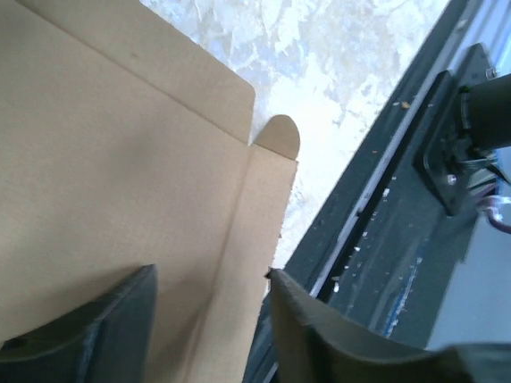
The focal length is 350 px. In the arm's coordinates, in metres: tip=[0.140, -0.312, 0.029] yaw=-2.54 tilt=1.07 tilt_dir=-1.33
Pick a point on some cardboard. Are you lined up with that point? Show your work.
Cardboard: at (93, 162)
Spot straight below the gripper: (187, 272)
Gap right in the image ≈ -0.047 m
Gap up in the image ≈ 0.047 m
Image right, in the arm's axes = (cos(yaw), sin(yaw)) = (cos(-2.54), sin(-2.54)) = (-0.824, -0.566)
Image up, in the arm's axes = (-sin(yaw), cos(yaw)) = (0.566, -0.824)
Move = gap right × image right + gap up × image up = -0.047 × (-0.824, -0.566) + 0.047 × (0.566, -0.824) = (0.065, -0.012) m
Target = tip + move = (0.140, -0.312) + (0.065, -0.012) = (0.205, -0.324) m
Distance to move = √(0.065² + (-0.012)²) = 0.066 m
Lined up (within 0.02 m)? 0.066 ≥ 0.02, so no
